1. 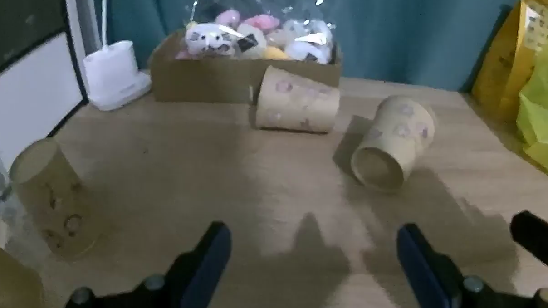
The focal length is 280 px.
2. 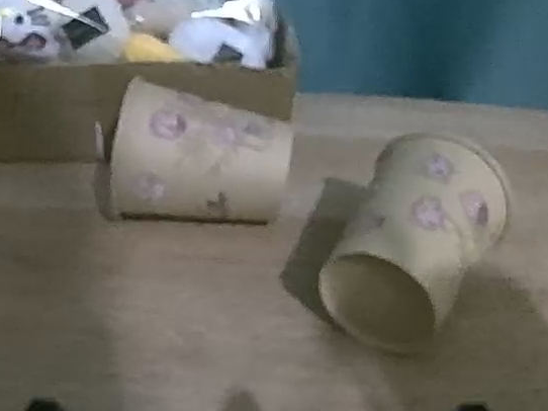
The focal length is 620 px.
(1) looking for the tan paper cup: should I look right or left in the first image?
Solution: right
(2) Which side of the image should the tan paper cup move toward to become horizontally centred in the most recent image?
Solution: right
